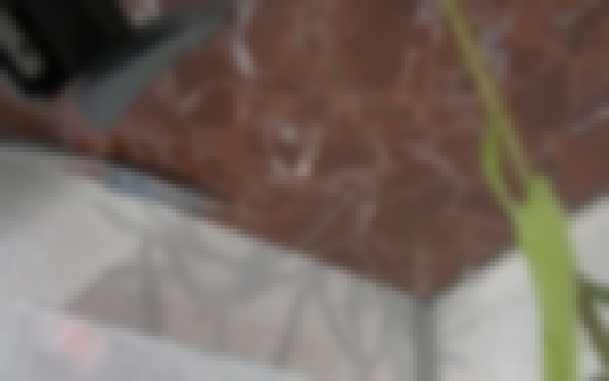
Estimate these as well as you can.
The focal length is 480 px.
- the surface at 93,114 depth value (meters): 0.226
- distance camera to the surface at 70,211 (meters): 0.691
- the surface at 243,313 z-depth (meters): 0.727
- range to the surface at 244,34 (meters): 0.468
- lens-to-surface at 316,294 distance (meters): 0.800
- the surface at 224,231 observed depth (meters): 0.784
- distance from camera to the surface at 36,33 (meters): 0.234
